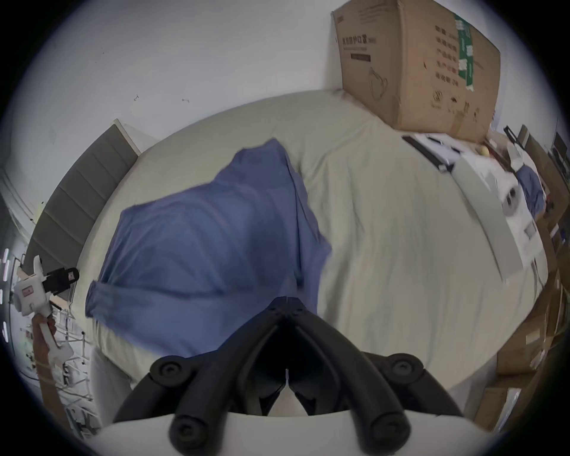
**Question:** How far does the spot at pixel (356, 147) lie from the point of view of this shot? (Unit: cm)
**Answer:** 35.2 centimetres

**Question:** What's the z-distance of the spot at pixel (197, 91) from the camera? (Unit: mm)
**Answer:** 685 millimetres

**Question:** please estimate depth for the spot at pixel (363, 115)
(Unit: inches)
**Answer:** 18.1 inches

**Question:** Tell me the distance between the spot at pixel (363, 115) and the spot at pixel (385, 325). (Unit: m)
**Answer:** 0.613 metres

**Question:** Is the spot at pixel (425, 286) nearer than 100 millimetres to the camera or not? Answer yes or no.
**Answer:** No

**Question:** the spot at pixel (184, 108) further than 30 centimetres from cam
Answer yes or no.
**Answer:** Yes

